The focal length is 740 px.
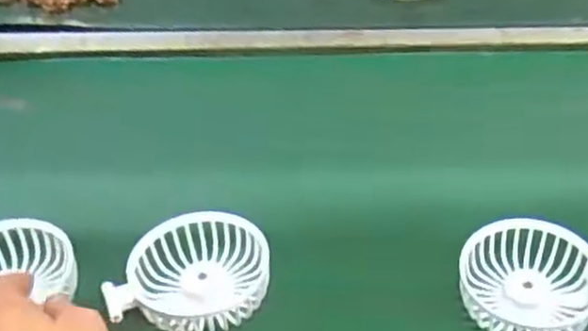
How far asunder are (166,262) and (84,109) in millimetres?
251

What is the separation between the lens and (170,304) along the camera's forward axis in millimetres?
475

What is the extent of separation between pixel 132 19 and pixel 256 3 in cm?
13.1

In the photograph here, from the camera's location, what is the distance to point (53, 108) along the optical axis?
693 millimetres

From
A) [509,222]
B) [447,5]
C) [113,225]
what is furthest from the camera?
[447,5]

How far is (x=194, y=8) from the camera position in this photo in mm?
807

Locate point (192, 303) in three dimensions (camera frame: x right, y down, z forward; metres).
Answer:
(-0.064, 0.088, 0.479)

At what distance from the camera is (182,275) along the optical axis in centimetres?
49.1

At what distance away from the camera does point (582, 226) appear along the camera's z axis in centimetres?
52.0

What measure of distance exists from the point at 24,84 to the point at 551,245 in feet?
1.57

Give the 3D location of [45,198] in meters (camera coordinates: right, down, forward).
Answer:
(-0.224, 0.030, 0.691)

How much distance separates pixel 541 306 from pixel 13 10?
0.62 meters

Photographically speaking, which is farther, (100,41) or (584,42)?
(100,41)

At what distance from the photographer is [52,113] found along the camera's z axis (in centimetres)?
69.3

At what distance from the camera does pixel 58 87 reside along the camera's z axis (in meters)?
0.69

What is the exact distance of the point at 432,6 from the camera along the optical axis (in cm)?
75.1

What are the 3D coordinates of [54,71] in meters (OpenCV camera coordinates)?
(-0.215, -0.085, 0.690)

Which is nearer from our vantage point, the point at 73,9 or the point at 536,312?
the point at 536,312

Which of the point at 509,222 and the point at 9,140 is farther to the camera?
the point at 9,140

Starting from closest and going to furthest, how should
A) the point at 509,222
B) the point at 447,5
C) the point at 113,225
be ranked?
1. the point at 509,222
2. the point at 113,225
3. the point at 447,5

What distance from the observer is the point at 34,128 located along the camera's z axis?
2.264 feet

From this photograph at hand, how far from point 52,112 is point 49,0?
169 mm

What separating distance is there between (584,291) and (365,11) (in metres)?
0.41
